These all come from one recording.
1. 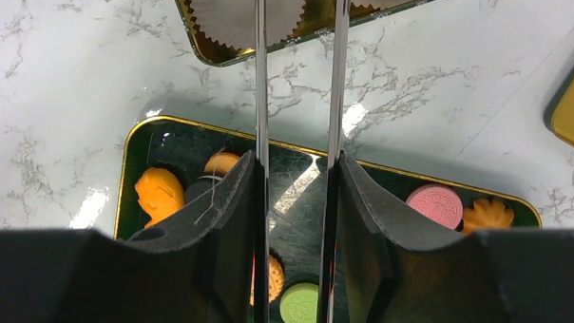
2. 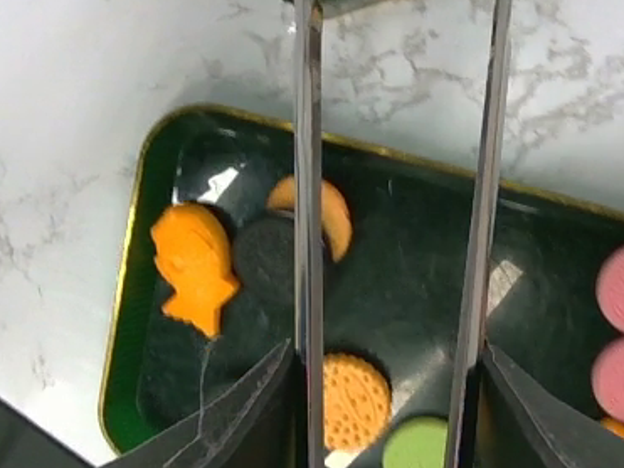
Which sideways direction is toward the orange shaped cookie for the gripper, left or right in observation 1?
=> right
